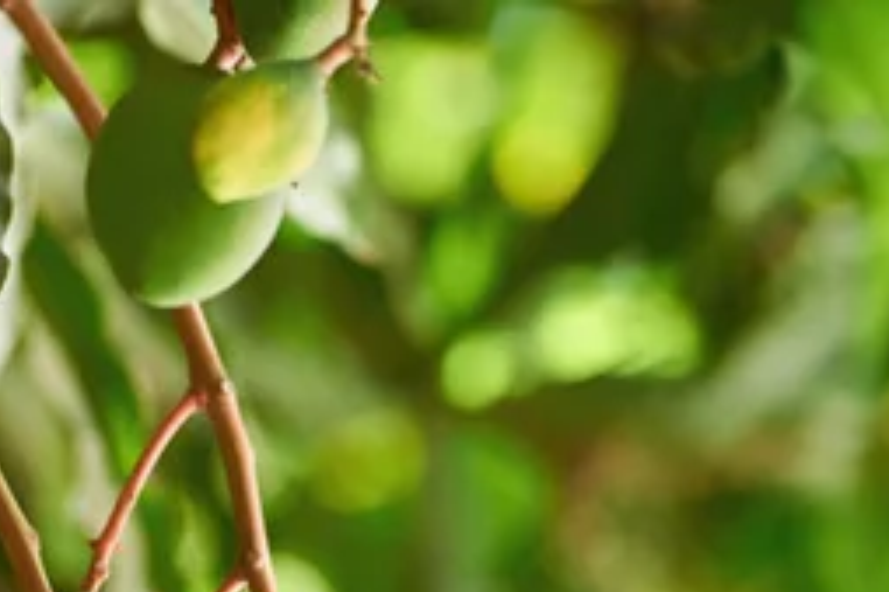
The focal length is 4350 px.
From the camera, how far is the mango cluster at (201, 173)?
=> approximately 1.23 m
What's the range from the camera to point (292, 89)?
=> approximately 1.22 m
Estimate depth: point (176, 218).
=> approximately 1.24 m
Determine the distance from point (176, 218) to the mango cluster at (201, 173).
=> approximately 0.02 m
